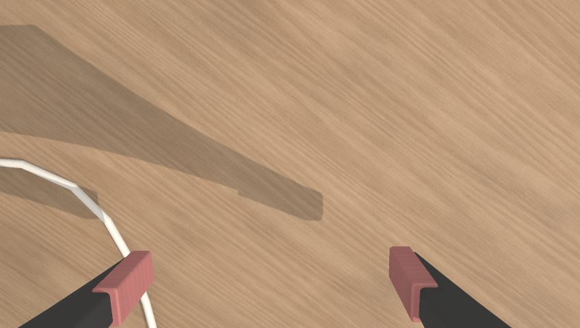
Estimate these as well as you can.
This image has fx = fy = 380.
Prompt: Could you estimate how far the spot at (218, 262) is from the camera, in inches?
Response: 6.5 in

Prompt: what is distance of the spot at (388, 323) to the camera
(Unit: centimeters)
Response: 16.7 cm

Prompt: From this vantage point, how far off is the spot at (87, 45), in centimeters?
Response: 15.2 cm

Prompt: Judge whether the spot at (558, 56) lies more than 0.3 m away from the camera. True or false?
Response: false

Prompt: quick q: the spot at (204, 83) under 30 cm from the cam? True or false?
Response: true

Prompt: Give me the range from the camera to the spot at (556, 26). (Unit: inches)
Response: 5.6 in

